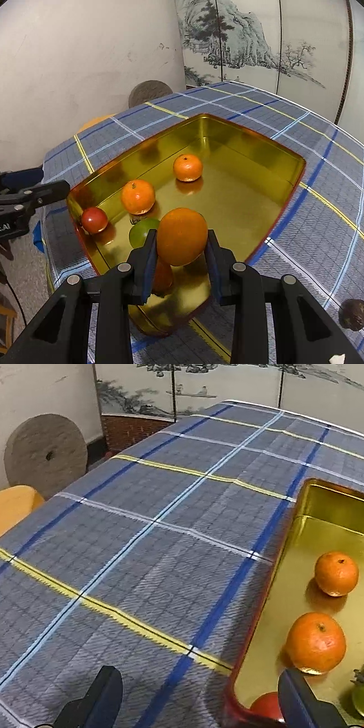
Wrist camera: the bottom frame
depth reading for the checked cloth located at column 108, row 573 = 25.8 cm
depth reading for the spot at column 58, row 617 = 22.6 cm
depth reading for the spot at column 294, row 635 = 17.5 cm
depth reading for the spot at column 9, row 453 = 123.7 cm
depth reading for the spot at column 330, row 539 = 27.9 cm
